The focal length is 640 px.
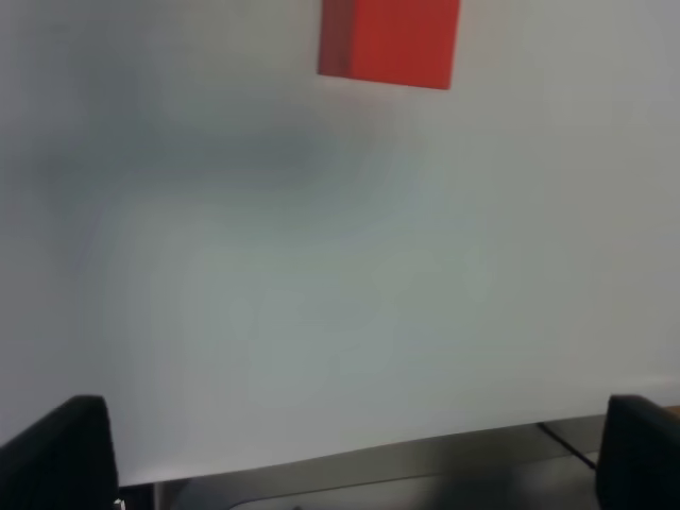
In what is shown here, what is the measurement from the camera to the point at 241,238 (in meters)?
0.251

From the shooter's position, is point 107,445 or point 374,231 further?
point 374,231

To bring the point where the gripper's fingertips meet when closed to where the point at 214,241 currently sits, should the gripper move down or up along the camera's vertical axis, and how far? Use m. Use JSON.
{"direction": "up", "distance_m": 0.037}

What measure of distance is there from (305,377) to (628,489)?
0.608ft

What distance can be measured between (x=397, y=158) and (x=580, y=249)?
0.104 metres

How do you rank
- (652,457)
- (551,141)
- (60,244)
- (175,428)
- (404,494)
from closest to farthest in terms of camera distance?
(652,457) → (60,244) → (175,428) → (551,141) → (404,494)

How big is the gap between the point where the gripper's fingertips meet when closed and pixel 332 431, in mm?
167

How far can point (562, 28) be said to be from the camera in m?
0.278

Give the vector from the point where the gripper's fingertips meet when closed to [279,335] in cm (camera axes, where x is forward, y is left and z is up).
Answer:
(14.2, 3.0, -0.1)

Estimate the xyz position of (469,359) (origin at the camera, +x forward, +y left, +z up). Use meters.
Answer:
(0.299, -0.057, -0.047)

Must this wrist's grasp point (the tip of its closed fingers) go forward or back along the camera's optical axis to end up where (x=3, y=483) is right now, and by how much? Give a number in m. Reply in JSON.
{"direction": "back", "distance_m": 0.040}

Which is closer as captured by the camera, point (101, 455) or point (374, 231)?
point (101, 455)

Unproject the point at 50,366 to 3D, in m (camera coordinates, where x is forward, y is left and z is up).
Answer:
(0.238, 0.108, -0.039)

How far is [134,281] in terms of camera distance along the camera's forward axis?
241 millimetres

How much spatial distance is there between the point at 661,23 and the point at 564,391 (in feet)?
0.584

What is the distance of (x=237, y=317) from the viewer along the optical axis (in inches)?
10.14

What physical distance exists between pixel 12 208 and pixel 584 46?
239 millimetres

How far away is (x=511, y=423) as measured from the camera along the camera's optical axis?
317 mm

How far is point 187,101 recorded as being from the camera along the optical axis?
0.234 meters

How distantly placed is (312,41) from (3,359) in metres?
0.162

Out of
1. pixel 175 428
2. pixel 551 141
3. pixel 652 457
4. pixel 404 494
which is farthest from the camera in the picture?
pixel 404 494

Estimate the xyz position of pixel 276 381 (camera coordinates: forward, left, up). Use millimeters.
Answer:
(269, 29, -51)

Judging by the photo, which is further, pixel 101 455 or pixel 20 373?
pixel 20 373

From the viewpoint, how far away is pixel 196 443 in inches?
10.52

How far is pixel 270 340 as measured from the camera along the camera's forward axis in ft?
0.867

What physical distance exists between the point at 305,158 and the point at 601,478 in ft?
0.580

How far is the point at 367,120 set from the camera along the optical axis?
25.8 cm
